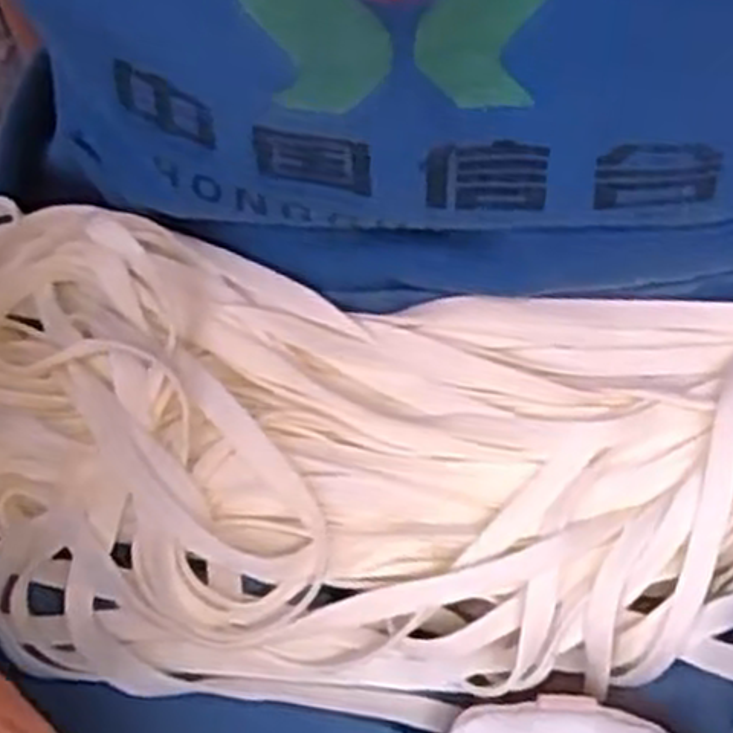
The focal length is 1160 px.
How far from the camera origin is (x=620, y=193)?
0.273m

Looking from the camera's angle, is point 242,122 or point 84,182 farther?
point 84,182

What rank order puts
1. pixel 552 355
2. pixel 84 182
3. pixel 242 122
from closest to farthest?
pixel 242 122 < pixel 552 355 < pixel 84 182

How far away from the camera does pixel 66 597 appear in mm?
298

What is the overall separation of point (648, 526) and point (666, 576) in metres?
0.014

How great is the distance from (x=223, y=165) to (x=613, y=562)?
5.63 inches

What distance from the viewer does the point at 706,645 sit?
11.97 inches

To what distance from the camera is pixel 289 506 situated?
30.5 centimetres

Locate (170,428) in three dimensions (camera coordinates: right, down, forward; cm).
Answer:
(-5.0, 1.5, 30.8)

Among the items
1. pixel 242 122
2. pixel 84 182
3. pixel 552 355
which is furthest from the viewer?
pixel 84 182

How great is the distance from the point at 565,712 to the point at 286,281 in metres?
0.135

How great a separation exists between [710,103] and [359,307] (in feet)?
0.370

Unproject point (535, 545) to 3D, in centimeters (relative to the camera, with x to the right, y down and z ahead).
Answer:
(4.4, 4.6, 30.2)

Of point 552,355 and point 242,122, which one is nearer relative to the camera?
point 242,122

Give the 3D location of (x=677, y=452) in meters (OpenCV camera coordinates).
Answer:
(0.083, 0.023, 0.308)

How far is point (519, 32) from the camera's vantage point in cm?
24.6

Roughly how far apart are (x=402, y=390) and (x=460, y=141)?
7.7cm

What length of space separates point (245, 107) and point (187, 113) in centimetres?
2.1

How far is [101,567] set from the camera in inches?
11.84

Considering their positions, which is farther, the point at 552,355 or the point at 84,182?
the point at 84,182

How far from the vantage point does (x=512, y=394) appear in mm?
315

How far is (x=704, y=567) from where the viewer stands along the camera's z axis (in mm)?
297

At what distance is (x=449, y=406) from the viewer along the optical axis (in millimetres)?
314
